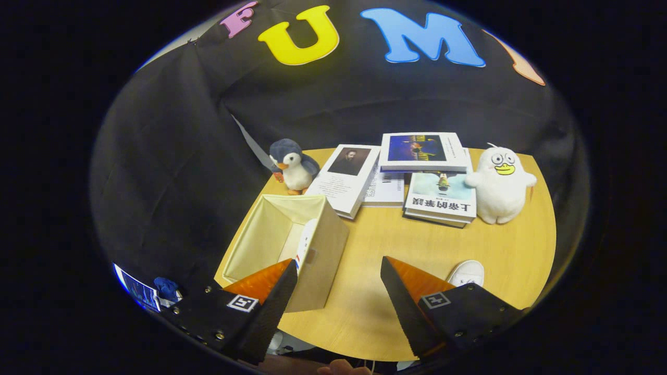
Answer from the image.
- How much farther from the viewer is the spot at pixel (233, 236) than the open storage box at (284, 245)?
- It's 44.4 centimetres farther away.
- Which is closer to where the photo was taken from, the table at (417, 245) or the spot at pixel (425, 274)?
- Looks like the spot at pixel (425, 274).
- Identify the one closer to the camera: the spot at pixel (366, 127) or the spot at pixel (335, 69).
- Closer: the spot at pixel (335, 69)
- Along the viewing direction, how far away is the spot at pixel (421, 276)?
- 9.9 centimetres.
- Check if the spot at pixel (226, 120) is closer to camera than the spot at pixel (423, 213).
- No.
